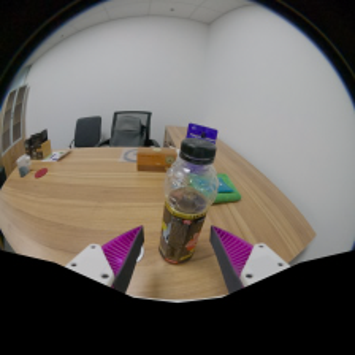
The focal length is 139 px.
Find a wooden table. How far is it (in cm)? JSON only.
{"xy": [96, 190], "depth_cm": 39.0}
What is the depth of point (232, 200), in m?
0.434
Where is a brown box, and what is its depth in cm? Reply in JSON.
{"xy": [154, 159], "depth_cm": 52.5}
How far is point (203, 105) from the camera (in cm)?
156.1
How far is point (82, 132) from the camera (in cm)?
132.4
